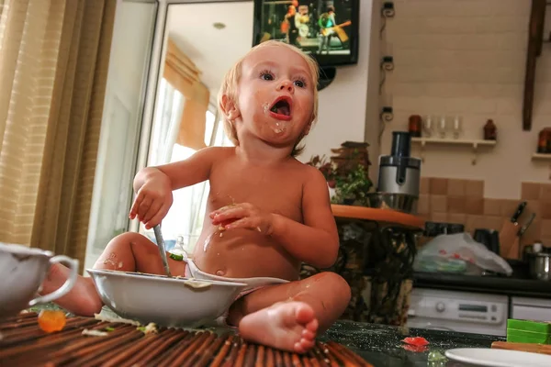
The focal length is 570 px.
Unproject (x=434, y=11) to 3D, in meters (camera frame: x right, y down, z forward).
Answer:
(0.96, -1.04, 3.40)

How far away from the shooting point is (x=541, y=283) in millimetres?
2486

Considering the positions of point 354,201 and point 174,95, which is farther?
point 174,95

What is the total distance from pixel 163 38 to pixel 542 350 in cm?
254

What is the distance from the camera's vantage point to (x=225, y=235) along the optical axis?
0.92m

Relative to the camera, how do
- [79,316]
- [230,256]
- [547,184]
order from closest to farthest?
[79,316] → [230,256] → [547,184]

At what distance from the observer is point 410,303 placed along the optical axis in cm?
255

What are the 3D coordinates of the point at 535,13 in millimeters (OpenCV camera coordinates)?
(1389, -909, 3016)

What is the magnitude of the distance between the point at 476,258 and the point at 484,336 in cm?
188

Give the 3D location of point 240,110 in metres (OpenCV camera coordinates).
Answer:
(-0.07, -0.14, 1.06)

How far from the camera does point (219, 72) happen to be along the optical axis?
276 centimetres

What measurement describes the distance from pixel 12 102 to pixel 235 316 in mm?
1226

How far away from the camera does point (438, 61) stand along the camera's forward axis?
11.2 feet

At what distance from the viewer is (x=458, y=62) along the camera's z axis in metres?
3.40

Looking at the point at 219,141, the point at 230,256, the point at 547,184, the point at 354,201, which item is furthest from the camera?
the point at 547,184

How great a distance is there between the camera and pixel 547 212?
126 inches

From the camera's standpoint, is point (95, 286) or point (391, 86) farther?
point (391, 86)

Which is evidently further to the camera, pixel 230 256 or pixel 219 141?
pixel 219 141

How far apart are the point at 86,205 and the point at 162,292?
1579mm

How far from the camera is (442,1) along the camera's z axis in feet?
11.1

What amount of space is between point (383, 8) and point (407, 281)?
184 centimetres

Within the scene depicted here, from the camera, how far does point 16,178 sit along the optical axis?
172 centimetres

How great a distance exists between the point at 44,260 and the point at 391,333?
531 mm
